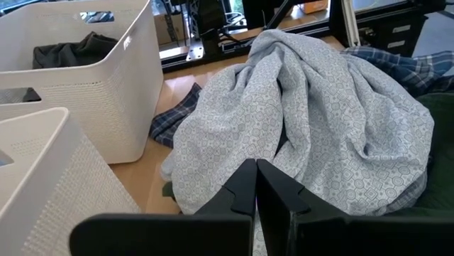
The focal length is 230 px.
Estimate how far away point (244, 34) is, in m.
0.76
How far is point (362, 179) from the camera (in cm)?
18.6
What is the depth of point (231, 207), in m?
0.06
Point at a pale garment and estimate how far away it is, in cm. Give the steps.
Pixel: (320, 121)
Endpoints: (182, 121), (433, 123)
Span in the image = sqrt((433 - 182)^2 + (123 - 121)^2) = 251 px
Actual span ≈ 24.6 cm
Distance = focal length * actual span / span in the image = 230 * 24.6 / 251 = 22.5 cm
